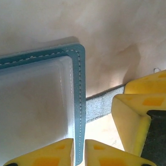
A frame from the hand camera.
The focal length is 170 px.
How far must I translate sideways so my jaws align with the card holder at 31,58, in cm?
Left: 2.3 cm.

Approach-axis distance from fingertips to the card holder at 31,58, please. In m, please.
0.006 m.

